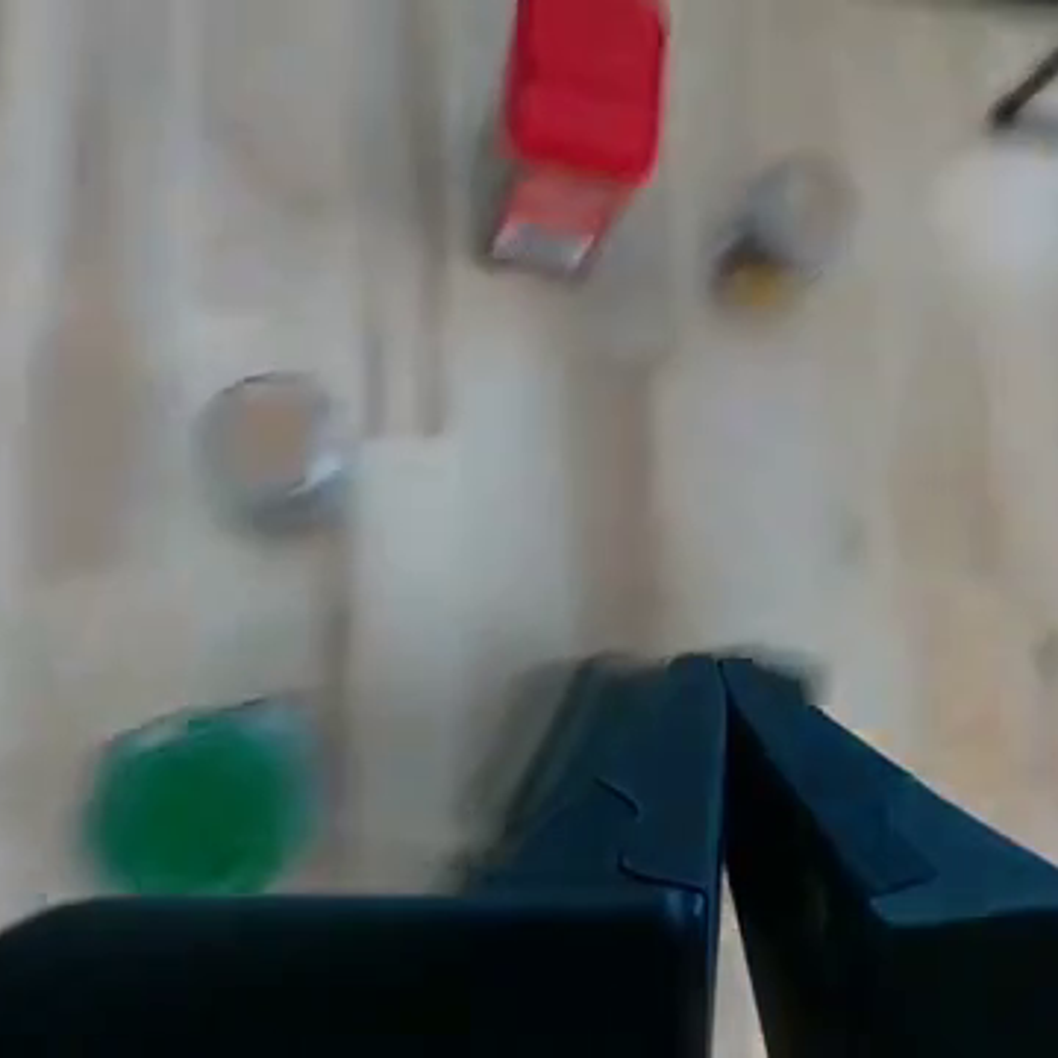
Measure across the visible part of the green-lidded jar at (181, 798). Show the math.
Physical size ≈ 4.2 cm
Edges: (91, 801), (305, 794)
Size in the image = √((305 - 91)² + (801 - 794)²) = 214 px
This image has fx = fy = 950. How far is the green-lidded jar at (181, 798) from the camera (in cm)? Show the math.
Distance from the camera = focal length × physical size / size in the image = 950 × 4.2 / 214 = 18.6 cm
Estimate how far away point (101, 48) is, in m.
0.328
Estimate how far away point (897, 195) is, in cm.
41.1
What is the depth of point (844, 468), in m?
0.381
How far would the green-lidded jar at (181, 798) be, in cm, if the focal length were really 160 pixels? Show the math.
Distance from the camera = focal length × physical size / size in the image = 160 × 4.2 / 214 = 3.1 cm
